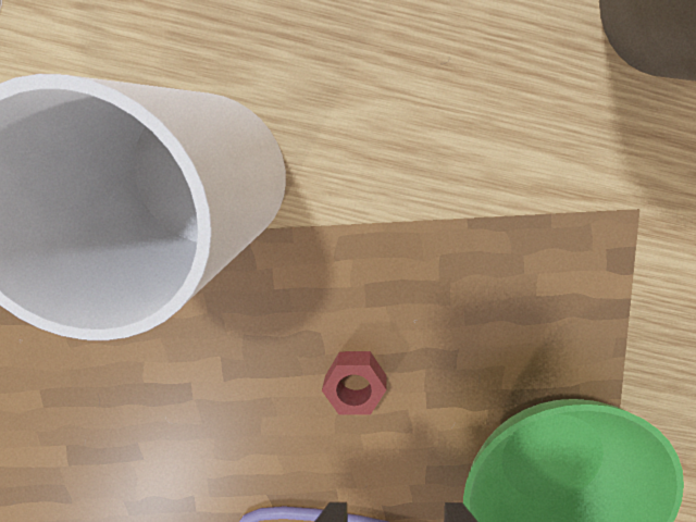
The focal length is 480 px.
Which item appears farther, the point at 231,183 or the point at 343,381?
the point at 343,381

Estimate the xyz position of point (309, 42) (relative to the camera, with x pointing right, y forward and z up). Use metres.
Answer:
(-0.015, 0.192, 0.086)

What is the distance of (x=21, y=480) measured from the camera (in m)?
0.265

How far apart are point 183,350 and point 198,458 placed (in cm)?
6.1

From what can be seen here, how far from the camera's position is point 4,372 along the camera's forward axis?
0.246m

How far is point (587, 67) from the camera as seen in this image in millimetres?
186

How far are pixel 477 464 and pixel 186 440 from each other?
145 mm

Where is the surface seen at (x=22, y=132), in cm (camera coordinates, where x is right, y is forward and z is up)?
(-8.7, 13.7, 3.5)

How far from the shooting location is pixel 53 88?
0.114 metres

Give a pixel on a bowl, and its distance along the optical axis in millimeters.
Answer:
[575, 468], 234 millimeters

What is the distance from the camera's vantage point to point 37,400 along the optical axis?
25.0cm

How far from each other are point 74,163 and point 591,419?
241mm

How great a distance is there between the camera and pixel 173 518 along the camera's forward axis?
266 millimetres

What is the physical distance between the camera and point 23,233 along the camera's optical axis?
0.478ft

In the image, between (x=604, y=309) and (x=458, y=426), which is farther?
(x=458, y=426)

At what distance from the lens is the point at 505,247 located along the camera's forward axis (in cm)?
20.9

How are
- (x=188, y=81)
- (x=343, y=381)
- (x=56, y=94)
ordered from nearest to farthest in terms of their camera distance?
1. (x=56, y=94)
2. (x=188, y=81)
3. (x=343, y=381)

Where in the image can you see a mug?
(101, 198)

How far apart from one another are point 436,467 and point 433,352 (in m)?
0.065

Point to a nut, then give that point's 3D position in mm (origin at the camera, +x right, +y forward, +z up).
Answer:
(353,397), at (3, 229, -65)
